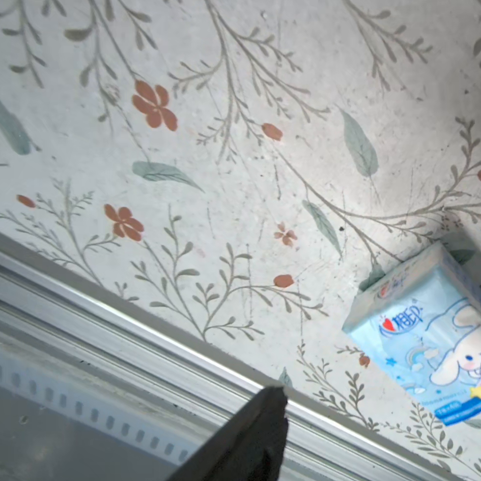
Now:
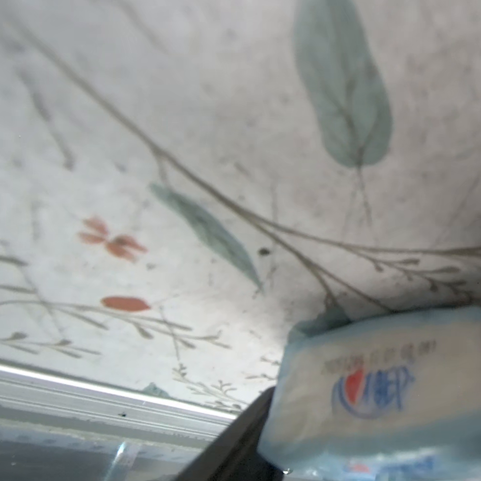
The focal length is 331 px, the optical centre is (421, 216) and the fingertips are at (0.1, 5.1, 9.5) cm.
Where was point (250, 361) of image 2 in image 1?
[338, 330]
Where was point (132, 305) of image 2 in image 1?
[286, 282]
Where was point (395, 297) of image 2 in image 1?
[402, 251]
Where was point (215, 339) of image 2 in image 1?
[321, 307]
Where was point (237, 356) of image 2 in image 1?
[332, 325]
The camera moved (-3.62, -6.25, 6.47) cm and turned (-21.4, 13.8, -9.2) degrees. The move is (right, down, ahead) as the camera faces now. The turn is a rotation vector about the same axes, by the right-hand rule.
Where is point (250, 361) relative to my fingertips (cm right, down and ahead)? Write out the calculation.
Match in image 1: (338, 330)
Lens distortion: small
Corrected for the turn = (338, 330) rotated by (21.4, -13.8, 9.2) degrees = (244, 185)
Parallax in y = 185 − 361 = -176 px
Pixels from centre = 185 − 216 = -31 px
Depth = (focal length × move down − pixels from centre × move ahead) / parallax = (331 × (-6.25) − (-31) × 6.47) / (-176) = (-2068.75 − (-200.57)) / (-176) = -1868.18 / (-176) = 10.6 cm
Right of the camera ≈ -5.4 cm
Down from the camera ≈ 4.3 cm
Offset = (right, down, depth) − fingertips = (-5.4, 4.3, 10.6) − (0.1, 5.1, 9.5) = (-5.5, -0.8, 1.1) cm
Is that point where the fingertips would close? no
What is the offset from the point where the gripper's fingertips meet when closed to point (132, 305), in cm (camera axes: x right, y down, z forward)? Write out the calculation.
Match in image 1: (286, 282)
Lens distortion: small
Corrected for the turn = (286, 282) rotated by (21.4, -13.8, 9.2) degrees = (178, 124)
Parallax in y = 124 − 305 = -181 px
Pixels from centre = 124 − 216 = -92 px
Depth = (focal length × move down − pixels from centre × move ahead) / parallax = (331 × (-6.25) − (-92) × 6.47) / (-181) = (-2068.75 − (-595.24)) / (-181) = -1473.51 / (-181) = 8.1 cm
Right of the camera = (x − centre x) × depth / focal length = (132 − 421) × 8.1 / 331 = -7.1 cm
Down from the camera = (y − centre y) × depth / focal length = (305 − 216) × 8.1 / 331 = 2.2 cm
Offset = (right, down, depth) − fingertips = (-7.1, 2.2, 8.1) − (0.1, 5.1, 9.5) = (-7.2, -2.9, -1.4) cm
Is that point where the fingertips would close? no
